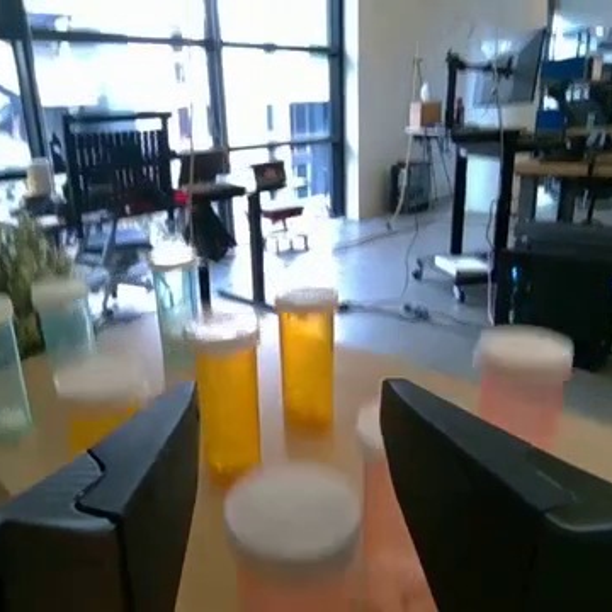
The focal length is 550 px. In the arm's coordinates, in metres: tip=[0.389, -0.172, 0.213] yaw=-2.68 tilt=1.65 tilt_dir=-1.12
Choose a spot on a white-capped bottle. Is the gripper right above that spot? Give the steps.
White-capped bottle: at (291, 517)
Where the gripper would land: (303, 477)
Gap right in the image ≈ -0.004 m
Gap up in the image ≈ -0.012 m
Image right, in the arm's axes = (cos(yaw), sin(yaw)) = (cos(-2.68), sin(-2.68)) = (-0.895, -0.445)
Image up, in the arm's axes = (-sin(yaw), cos(yaw)) = (0.445, -0.895)
Move = gap right × image right + gap up × image up = -0.004 × (-0.895, -0.445) + (-0.012) × (0.445, -0.895) = (-0.002, 0.013) m
Target = tip + move = (0.389, -0.172) + (-0.002, 0.013) = (0.387, -0.159) m
Length of the move = √((-0.002)² + 0.013²) = 0.013 m
Lined up (within 0.02 m)? 0.013 < 0.02, so yes
